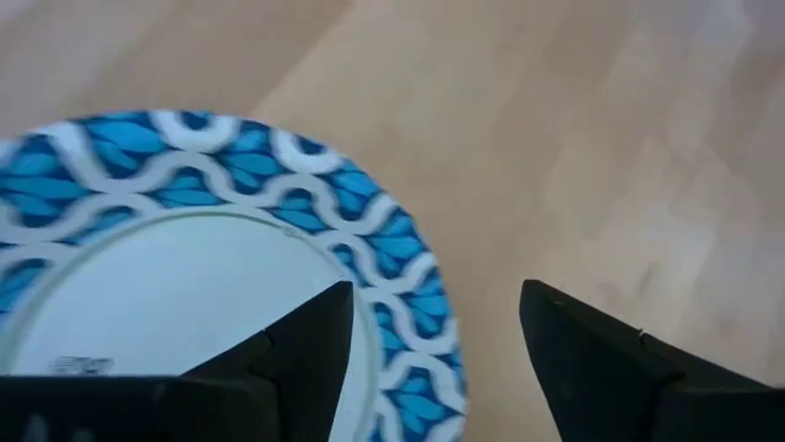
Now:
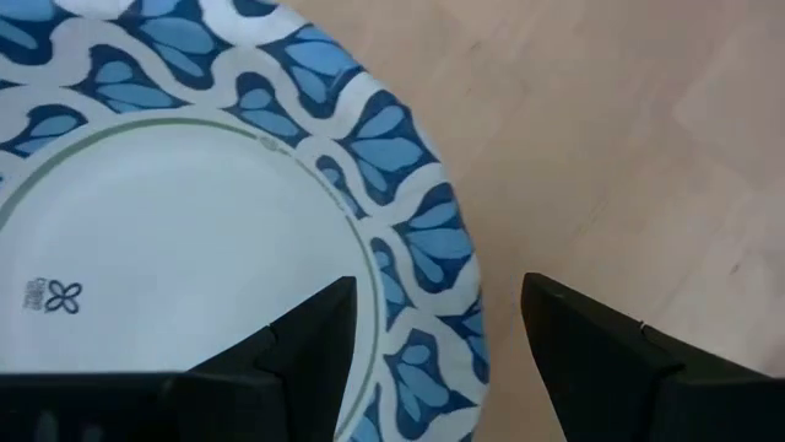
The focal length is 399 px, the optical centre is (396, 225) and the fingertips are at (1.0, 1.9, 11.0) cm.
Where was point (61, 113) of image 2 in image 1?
[120, 211]
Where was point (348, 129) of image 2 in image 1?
[370, 228]
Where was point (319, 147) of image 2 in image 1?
[338, 238]
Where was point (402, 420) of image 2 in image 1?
[408, 434]
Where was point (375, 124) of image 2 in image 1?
[390, 227]
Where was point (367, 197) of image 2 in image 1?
[376, 273]
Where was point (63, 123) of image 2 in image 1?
[117, 218]
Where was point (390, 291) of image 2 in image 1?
[387, 341]
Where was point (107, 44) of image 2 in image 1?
[191, 166]
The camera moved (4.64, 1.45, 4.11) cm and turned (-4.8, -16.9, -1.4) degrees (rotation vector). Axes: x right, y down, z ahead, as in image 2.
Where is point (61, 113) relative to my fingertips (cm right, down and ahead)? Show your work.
Match in image 1: (120, 211)
Lens distortion: small
Without the rotation = (120, 211) rotated by (4.8, 16.9, 1.4) degrees = (268, 177)
Parallax in x = 268 − 61 = 207 px
Pixels from centre = 268 − 396 = -128 px
Depth = (focal length × move right − pixels from centre × move ahead) ÷ parallax = (399 × 4.64 − (-128) × 4.11) ÷ 207 = (1851.36 − (-526.08)) ÷ 207 = 2377.44 ÷ 207 = 11.5 cm
Right of the camera ≈ -9.8 cm
Down from the camera ≈ -3.3 cm
From the fingertips = (right, down, depth) − fingertips = (-9.8, -3.3, 11.5) − (1.0, 1.9, 11.0) = (-10.8, -5.2, 0.5) cm
Would the fingertips close on that exact spot? no
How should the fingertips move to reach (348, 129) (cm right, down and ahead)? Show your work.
Match in image 1: (370, 228)
Lens distortion: small
Without the rotation = (370, 228) rotated by (4.8, 16.9, 1.4) degrees = (490, 195)
Parallax in x = 490 − 348 = 142 px
Pixels from centre = 490 − 396 = 94 px
Depth = (focal length × move right − pixels from centre × move ahead) ÷ parallax = (399 × 4.64 − 94 × 4.11) ÷ 142 = (1851.36 − 386.34) ÷ 142 = 1465.02 ÷ 142 = 10.3 cm
Right of the camera = (x − centre x) × depth ÷ focal length = (348 − 396) × 10.3 ÷ 399 = -1.2 cm
Down from the camera = (y − centre y) × depth ÷ focal length = (129 − 225) × 10.3 ÷ 399 = -2.5 cm
From the fingertips = (right, down, depth) − fingertips = (-1.2, -2.5, 10.3) − (1.0, 1.9, 11.0) = (-2.2, -4.4, -0.7) cm
Would the fingertips close on that exact spot? no
